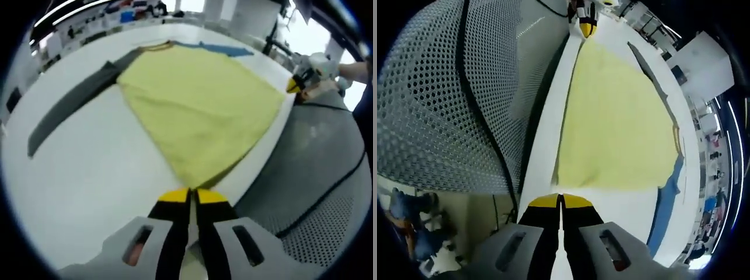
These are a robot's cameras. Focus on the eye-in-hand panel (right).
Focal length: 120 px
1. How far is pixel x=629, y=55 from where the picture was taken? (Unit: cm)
About 33.8 cm from the camera.
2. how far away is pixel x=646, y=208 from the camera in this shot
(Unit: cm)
The depth is 17.1 cm.
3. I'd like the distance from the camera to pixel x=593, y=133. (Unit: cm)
Pixel x=593, y=133 sits about 17.2 cm away.
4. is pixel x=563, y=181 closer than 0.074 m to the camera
No
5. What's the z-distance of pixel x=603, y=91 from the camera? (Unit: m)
0.205 m, roughly.
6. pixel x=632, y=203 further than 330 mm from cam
No
